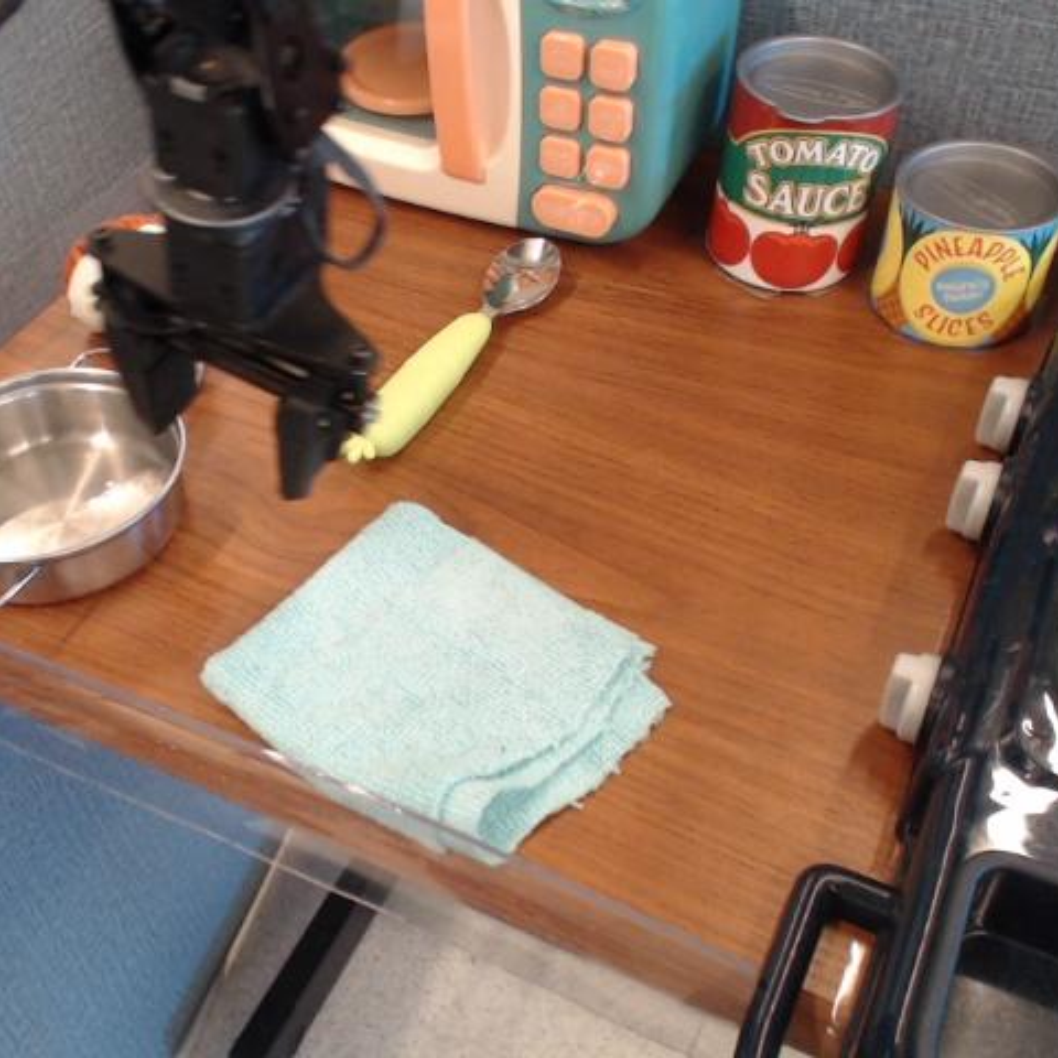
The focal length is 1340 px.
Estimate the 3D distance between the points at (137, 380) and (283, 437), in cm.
5.6
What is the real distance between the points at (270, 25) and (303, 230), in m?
0.088
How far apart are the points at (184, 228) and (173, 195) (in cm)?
1.0
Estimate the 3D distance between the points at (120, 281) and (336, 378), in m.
0.077
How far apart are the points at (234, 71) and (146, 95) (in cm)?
2.8
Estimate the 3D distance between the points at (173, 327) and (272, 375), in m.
0.036
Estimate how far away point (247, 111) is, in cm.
33.2
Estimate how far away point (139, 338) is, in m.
0.415
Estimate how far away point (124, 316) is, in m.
0.411
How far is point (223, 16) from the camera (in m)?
0.296
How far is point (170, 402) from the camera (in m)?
0.452
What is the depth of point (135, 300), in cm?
41.4
